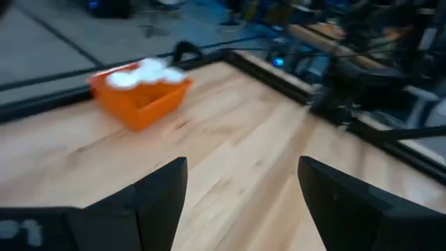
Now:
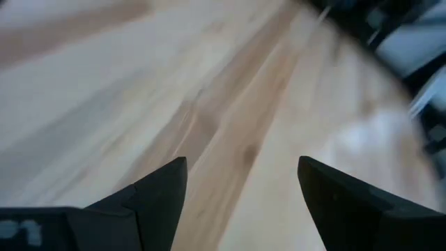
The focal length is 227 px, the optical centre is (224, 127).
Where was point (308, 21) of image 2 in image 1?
[323, 142]
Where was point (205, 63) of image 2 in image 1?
[204, 238]
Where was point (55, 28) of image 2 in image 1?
hidden
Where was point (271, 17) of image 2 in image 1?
[281, 153]
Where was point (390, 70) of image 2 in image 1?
[435, 176]
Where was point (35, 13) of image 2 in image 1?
hidden
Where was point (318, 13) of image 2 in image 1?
[336, 127]
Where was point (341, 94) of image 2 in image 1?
hidden
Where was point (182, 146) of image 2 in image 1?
out of view
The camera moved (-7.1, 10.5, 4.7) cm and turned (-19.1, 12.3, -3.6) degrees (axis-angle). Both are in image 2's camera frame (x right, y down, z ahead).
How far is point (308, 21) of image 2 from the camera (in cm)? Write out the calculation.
Match in image 1: (323, 142)
Lens distortion: small
Corrected for the turn = (323, 142) rotated by (19.1, -12.3, 3.6) degrees = (272, 71)
Parallax in y = 71 - 21 = 50 px
Pixels from centre = 71 - 127 = -56 px
Depth = (focal length · move down - pixels from centre · move ahead) / parallax = (227 · 10.5 - (-56) · 4.7) / 50 = (2383.5 - (-263.2)) / 50 = 2646.7 / 50 = 52.9 cm
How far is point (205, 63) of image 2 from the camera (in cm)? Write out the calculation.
Match in image 1: (204, 238)
Lens distortion: small
Corrected for the turn = (204, 238) rotated by (19.1, -12.3, 3.6) degrees = (153, 154)
Parallax in y = 154 - 63 = 91 px
Pixels from centre = 154 - 127 = 27 px
Depth = (focal length · move down - pixels from centre · move ahead) / parallax = (227 · 10.5 - 27 · 4.7) / 91 = (2383.5 - 126.9) / 91 = 2256.6 / 91 = 24.8 cm
